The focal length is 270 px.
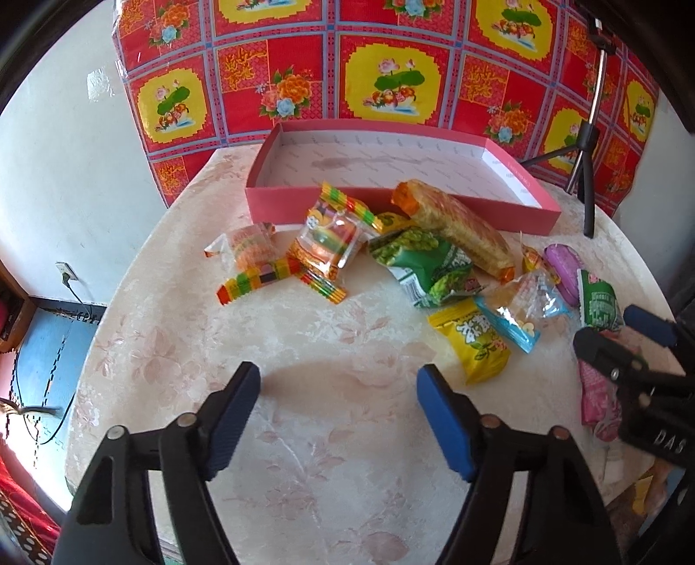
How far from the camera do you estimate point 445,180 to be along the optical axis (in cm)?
23.7

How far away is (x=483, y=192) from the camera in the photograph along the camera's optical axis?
0.230 meters

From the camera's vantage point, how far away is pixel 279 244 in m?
0.174

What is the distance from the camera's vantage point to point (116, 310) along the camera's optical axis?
13.5 cm

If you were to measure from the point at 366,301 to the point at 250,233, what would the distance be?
0.081 meters

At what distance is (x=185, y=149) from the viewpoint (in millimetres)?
294

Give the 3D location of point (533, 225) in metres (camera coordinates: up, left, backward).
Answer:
(0.064, -0.180, -0.186)

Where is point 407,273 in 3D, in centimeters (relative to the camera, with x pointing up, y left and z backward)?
(1.1, -3.6, -13.0)

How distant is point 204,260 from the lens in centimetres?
16.4

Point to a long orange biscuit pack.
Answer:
(456, 226)

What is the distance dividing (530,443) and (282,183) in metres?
0.246

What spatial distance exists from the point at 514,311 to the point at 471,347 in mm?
36

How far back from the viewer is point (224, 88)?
23.2 cm

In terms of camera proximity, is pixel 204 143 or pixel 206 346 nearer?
pixel 206 346

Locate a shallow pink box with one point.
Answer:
[385,205]

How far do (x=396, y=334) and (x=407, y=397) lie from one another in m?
0.034

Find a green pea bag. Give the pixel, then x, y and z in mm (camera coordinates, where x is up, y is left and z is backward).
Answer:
(429, 265), at (15, -46, -124)

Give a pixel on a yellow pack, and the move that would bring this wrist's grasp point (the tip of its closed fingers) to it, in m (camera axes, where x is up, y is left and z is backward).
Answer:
[473,343], offset (0.012, -0.065, 0.018)

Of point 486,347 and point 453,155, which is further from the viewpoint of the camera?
point 453,155

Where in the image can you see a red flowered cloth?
(391, 65)

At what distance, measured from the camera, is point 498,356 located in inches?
4.31
